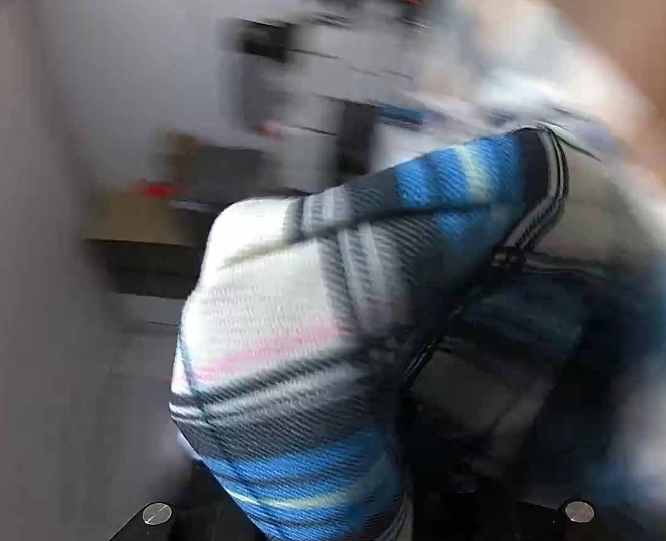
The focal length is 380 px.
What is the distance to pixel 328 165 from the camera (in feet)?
5.674

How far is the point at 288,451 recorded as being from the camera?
2.21 inches

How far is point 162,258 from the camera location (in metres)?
2.453

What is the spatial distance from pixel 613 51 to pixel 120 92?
7.979 feet

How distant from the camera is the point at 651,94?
0.261ft

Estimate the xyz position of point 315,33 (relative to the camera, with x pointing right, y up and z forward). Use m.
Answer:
(-0.084, 0.897, 1.240)

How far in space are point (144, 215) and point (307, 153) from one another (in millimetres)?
1411

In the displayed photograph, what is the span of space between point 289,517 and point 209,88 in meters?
2.178

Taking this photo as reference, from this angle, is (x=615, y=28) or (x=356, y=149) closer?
(x=615, y=28)

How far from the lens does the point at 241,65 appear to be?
172.5 cm

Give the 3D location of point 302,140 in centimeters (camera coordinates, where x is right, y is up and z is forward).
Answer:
(-14.2, 58.0, 163.0)

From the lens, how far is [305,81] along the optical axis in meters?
1.403

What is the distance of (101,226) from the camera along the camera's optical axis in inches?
93.56

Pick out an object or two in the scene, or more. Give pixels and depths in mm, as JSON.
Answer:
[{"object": "shirt", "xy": [303, 351], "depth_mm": 57}]

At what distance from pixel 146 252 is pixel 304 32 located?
181.5cm

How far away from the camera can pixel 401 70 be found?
1.307 meters

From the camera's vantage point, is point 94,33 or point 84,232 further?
point 84,232

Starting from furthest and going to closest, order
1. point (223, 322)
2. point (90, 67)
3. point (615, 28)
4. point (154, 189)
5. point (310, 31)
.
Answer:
point (154, 189), point (90, 67), point (310, 31), point (615, 28), point (223, 322)
